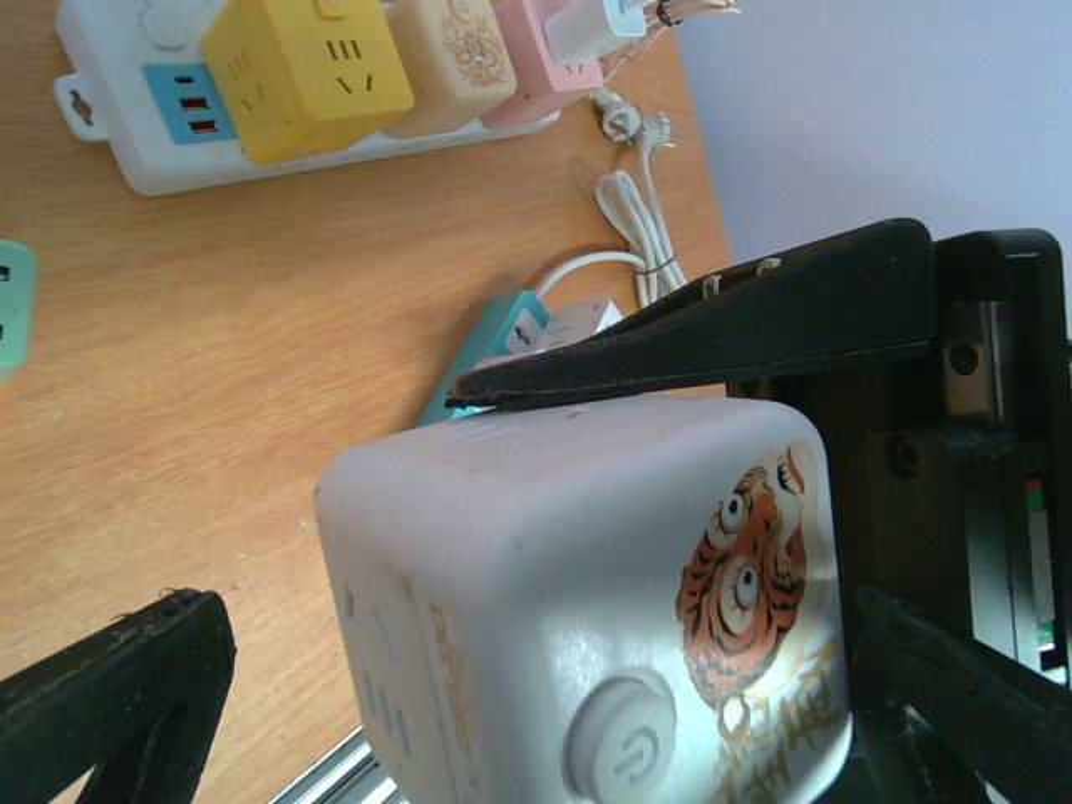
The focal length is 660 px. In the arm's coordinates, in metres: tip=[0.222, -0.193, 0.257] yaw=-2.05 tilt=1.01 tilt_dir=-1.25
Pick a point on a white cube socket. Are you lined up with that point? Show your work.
White cube socket: pixel (587, 620)
Spot straight below the gripper: (535, 629)
Error right in the picture ≈ -0.018 m (as if seen from straight overhead; perspective puts the point's pixel right of the landing spot)
Error up in the picture ≈ 0.005 m
Picture right, in the arm's axes = (cos(yaw), sin(yaw)) = (cos(-2.05), sin(-2.05)) = (-0.461, -0.887)
Picture up, in the arm's axes = (-sin(yaw), cos(yaw)) = (0.887, -0.461)
Move = error right × picture right + error up × picture up = -0.018 × (-0.461, -0.887) + 0.005 × (0.887, -0.461) = (0.013, 0.014) m
Target = tip + move = (0.222, -0.193) + (0.013, 0.014) = (0.235, -0.179) m
Length of the move = √(0.013² + 0.014²) = 0.019 m
Lined up (within 0.02 m)? 0.019 < 0.02, so yes
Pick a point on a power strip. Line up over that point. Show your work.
Power strip: pixel (154, 158)
Spot straight below the gripper: (535, 629)
Error right in the picture ≈ -0.001 m
Error up in the picture ≈ 0.166 m
Picture right, in the arm's axes = (cos(yaw), sin(yaw)) = (cos(-2.05), sin(-2.05)) = (-0.461, -0.887)
Picture up, in the arm's axes = (-sin(yaw), cos(yaw)) = (0.887, -0.461)
Move = error right × picture right + error up × picture up = -0.001 × (-0.461, -0.887) + 0.166 × (0.887, -0.461) = (0.148, -0.076) m
Target = tip + move = (0.222, -0.193) + (0.148, -0.076) = (0.370, -0.269) m
Length of the move = √(0.148² + (-0.076)²) = 0.166 m
Lined up before the move (within 0.02 m)? 0.166 ≥ 0.02, so no
